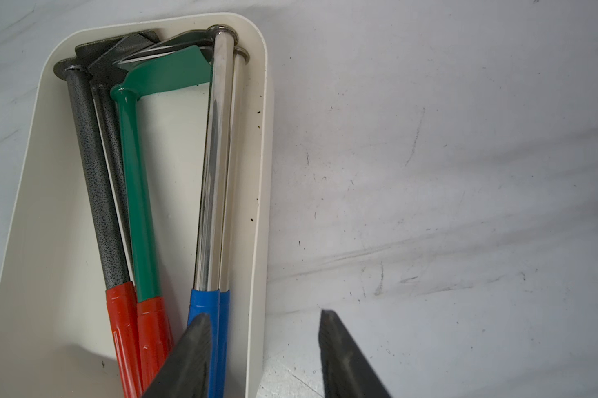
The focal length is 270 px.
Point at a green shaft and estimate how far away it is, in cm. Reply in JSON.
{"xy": [142, 230], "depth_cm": 28.4}
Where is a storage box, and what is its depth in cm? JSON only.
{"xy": [50, 368], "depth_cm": 29.5}
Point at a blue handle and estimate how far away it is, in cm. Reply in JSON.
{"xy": [205, 300], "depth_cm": 24.0}
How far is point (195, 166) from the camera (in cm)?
32.4
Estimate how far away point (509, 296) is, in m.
0.247
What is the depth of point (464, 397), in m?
0.239
